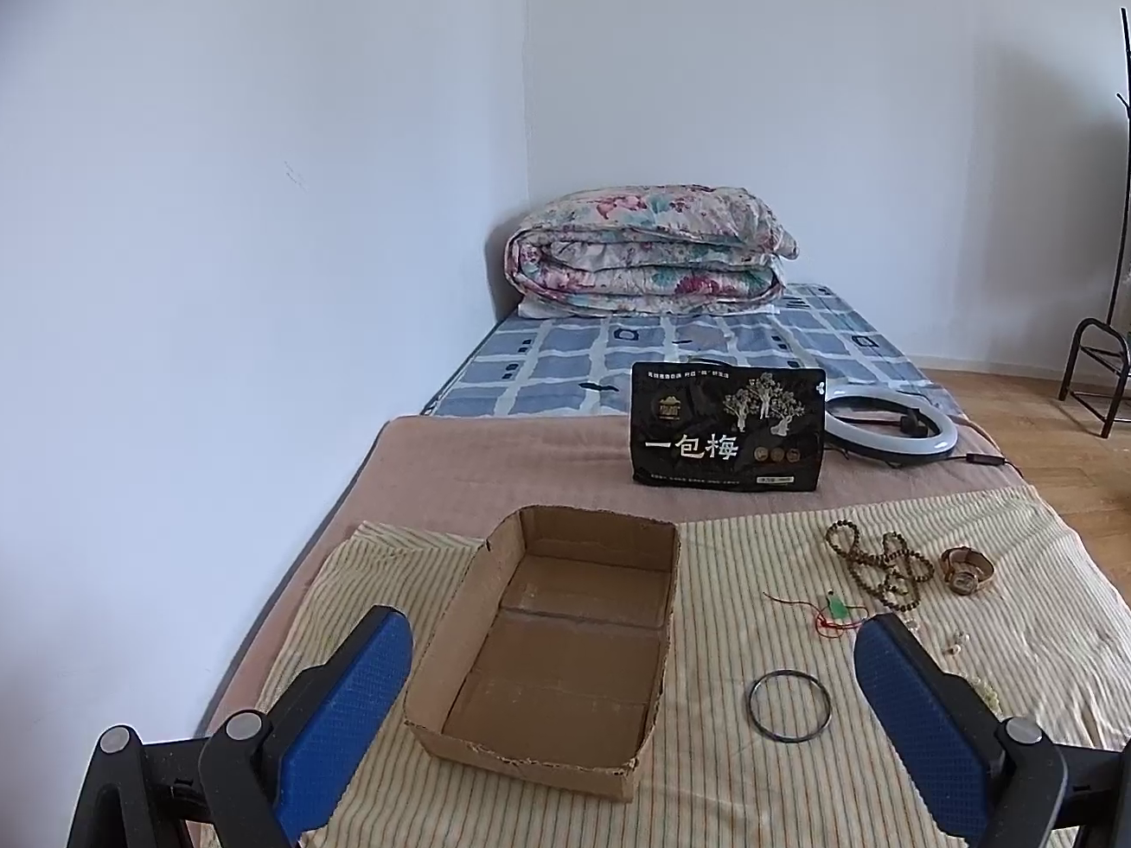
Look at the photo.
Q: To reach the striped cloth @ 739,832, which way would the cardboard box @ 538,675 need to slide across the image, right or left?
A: right
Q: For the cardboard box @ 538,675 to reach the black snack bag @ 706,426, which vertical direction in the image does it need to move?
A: up
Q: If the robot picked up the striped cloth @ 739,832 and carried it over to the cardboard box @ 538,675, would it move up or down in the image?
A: up
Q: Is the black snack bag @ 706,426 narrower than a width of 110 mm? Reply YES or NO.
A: NO
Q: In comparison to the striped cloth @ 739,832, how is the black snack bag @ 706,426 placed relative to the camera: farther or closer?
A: farther
